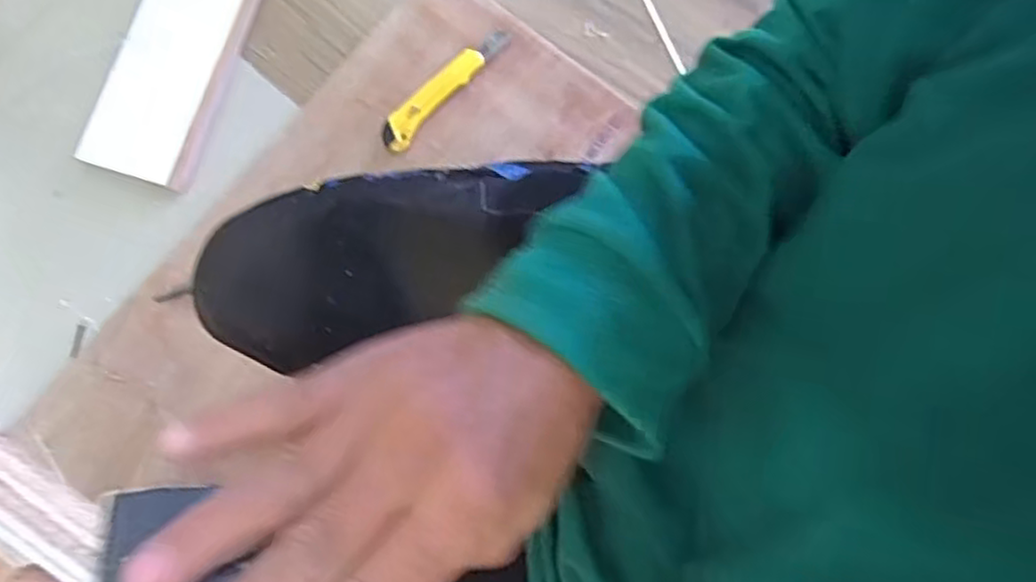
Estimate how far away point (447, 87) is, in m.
0.773
